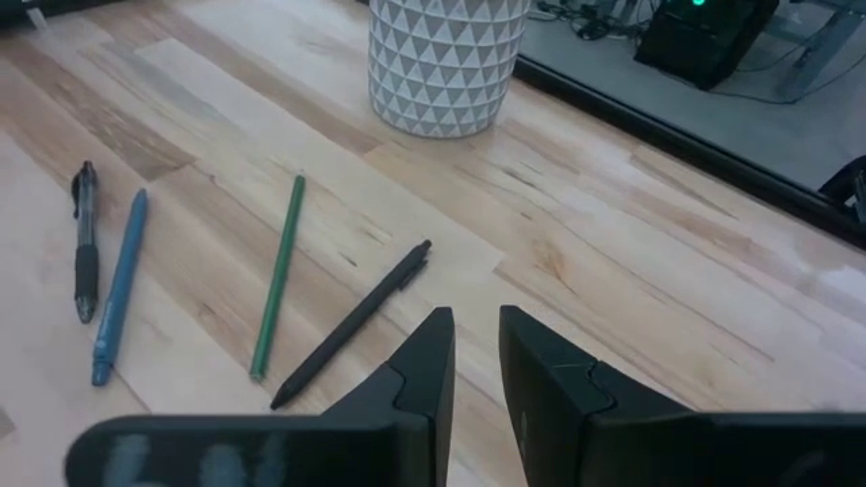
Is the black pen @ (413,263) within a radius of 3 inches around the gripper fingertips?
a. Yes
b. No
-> b
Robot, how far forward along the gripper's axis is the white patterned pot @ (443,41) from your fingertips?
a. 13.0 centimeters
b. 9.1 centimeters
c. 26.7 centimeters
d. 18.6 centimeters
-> c
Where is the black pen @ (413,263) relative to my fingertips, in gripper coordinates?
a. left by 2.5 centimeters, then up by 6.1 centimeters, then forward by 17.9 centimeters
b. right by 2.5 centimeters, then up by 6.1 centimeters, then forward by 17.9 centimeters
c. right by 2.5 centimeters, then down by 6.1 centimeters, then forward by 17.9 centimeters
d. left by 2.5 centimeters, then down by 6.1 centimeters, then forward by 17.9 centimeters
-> d
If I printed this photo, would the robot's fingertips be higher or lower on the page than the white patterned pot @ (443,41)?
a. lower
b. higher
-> a
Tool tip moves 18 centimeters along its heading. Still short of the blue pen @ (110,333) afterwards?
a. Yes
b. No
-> b
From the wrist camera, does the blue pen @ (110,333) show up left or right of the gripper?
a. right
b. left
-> b
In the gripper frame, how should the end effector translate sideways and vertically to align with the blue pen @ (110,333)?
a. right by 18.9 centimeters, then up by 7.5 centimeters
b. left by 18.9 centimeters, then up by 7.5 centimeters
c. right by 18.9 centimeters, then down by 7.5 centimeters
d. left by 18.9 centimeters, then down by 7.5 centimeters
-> d
